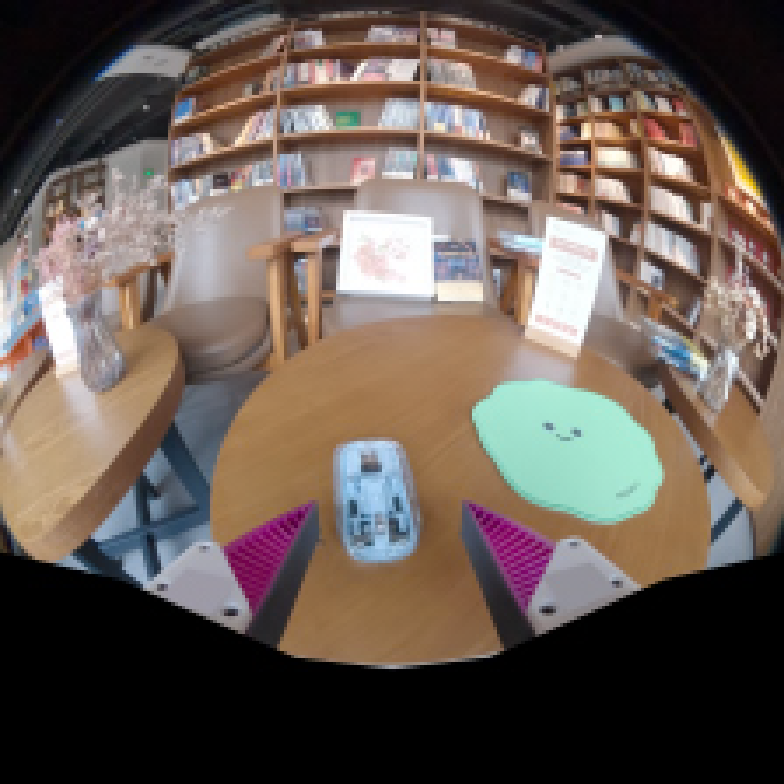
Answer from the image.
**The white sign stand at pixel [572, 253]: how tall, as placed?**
It's 21 centimetres tall.

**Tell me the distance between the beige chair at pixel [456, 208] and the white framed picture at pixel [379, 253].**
Somewhere around 34 centimetres.

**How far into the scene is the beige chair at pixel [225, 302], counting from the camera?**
I'd estimate 90 centimetres.

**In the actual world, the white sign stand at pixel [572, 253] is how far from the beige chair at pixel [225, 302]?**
I get 99 centimetres.

